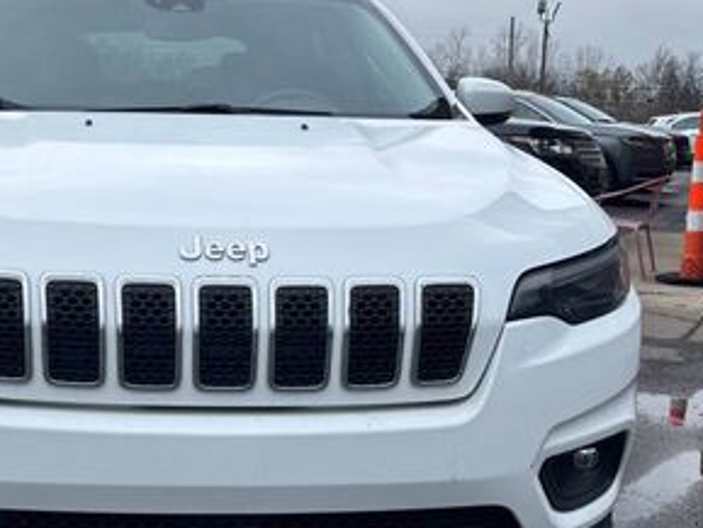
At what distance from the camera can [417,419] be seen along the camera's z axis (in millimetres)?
2216

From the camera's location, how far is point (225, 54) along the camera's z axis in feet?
12.3

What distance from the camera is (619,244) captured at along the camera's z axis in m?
2.83

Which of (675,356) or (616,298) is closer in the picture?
(616,298)

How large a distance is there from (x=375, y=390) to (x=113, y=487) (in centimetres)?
56

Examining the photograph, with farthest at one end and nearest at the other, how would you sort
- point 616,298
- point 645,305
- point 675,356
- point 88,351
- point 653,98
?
point 653,98, point 645,305, point 675,356, point 616,298, point 88,351

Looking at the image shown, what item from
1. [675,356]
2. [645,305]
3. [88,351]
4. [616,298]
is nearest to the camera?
[88,351]

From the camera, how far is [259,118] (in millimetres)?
3286

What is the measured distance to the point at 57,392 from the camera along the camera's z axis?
2.10 metres

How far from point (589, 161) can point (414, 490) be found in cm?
1363

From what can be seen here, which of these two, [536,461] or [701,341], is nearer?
[536,461]

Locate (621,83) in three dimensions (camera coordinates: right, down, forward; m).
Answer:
(14.36, -9.62, 63.66)

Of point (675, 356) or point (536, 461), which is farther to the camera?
point (675, 356)

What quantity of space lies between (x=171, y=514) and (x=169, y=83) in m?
1.78

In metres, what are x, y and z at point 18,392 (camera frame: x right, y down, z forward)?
(-0.65, 0.25, 2.09)

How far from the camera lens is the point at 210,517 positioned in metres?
2.09

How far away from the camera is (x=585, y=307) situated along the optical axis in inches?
99.8

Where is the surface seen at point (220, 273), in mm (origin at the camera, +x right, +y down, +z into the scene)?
(-258, 19, 2160)

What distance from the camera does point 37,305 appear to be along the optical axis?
2079 millimetres

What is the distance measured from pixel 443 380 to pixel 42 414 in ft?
2.66

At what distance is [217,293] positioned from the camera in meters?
2.14

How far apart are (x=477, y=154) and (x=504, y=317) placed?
0.81 metres

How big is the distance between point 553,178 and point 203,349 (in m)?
1.29
